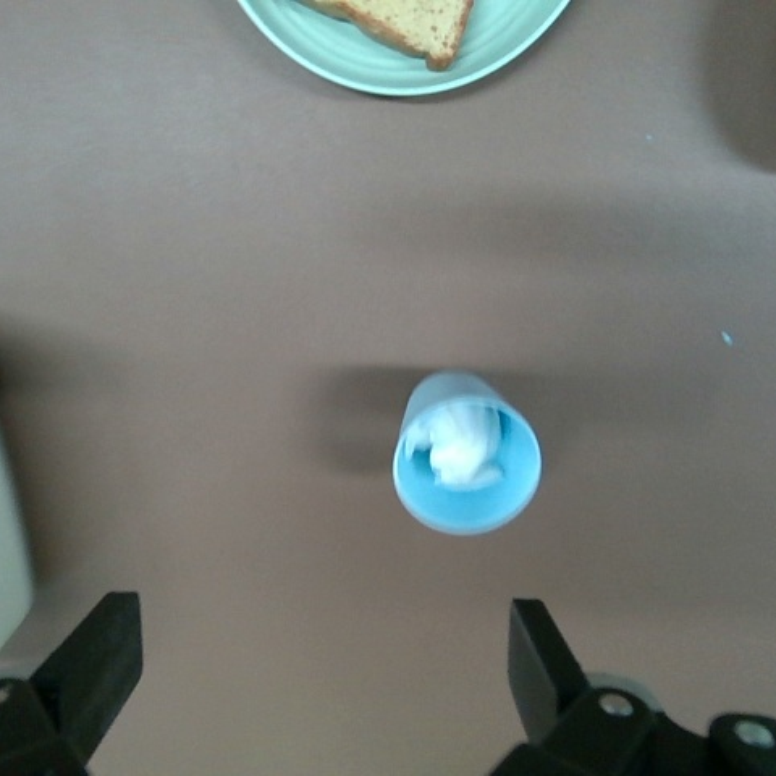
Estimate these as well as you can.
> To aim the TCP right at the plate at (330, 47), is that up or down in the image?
Up
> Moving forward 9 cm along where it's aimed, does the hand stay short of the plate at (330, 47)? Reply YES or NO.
YES
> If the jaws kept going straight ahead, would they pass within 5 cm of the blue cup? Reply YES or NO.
NO
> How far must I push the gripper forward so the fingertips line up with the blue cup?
18.8 cm
